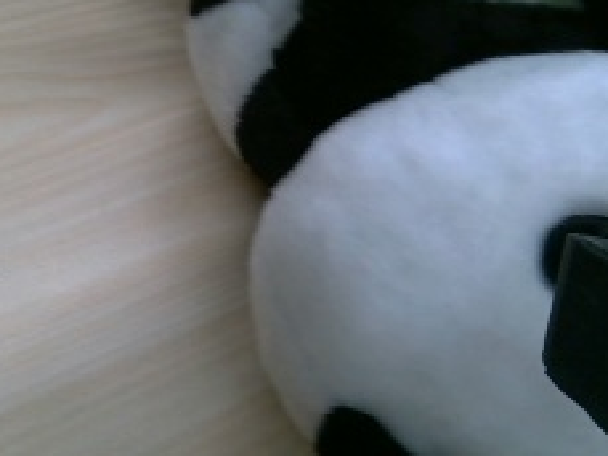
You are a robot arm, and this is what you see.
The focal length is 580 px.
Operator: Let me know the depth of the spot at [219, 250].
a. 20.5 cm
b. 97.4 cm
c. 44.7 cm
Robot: a.
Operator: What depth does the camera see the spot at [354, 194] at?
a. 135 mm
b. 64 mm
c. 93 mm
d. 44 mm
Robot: a.
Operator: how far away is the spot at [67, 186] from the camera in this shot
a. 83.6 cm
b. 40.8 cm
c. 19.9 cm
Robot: c.
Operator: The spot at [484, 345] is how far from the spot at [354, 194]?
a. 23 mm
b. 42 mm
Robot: b.
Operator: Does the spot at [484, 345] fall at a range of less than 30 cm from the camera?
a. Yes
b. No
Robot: a.
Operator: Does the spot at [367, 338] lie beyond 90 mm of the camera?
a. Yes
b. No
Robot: a.
